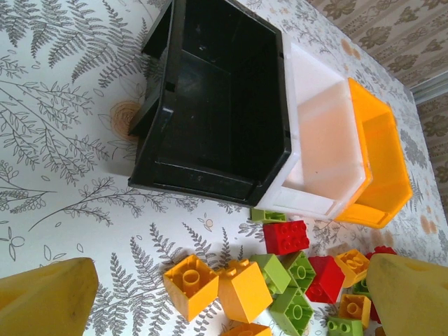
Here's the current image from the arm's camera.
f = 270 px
> Would turning the camera to the right make the orange bin at pixel x=380, y=202 drift toward the edge of the frame?
no
> Which way does the white container at pixel x=323, y=174 travel if it's shoved outward, away from the photo's middle, left or right?
right
